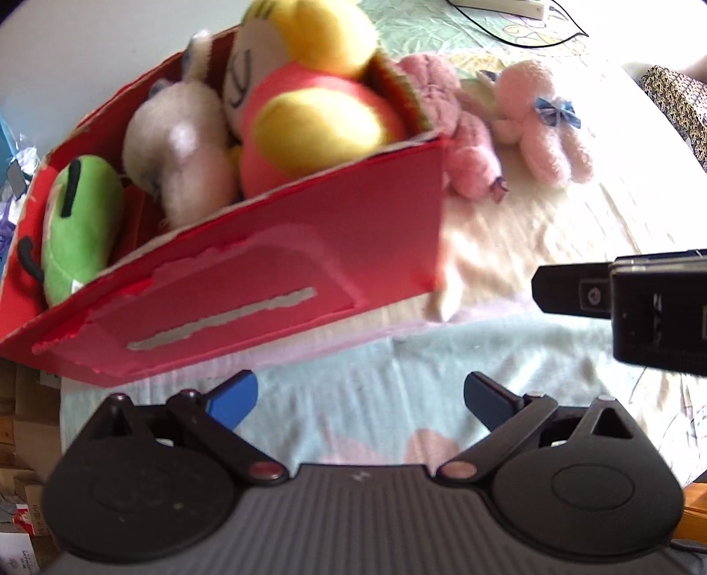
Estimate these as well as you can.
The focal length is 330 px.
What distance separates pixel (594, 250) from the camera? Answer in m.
0.197 metres

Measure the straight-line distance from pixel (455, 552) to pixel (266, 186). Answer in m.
0.141 metres

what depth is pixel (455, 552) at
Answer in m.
0.038 metres

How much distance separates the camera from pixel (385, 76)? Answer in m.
0.115 metres

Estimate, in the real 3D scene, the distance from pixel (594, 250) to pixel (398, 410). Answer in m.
0.180 metres

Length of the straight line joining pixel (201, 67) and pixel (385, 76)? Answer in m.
0.139 metres

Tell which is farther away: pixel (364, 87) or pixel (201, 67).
Pixel (201, 67)

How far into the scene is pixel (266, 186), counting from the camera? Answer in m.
0.134 metres

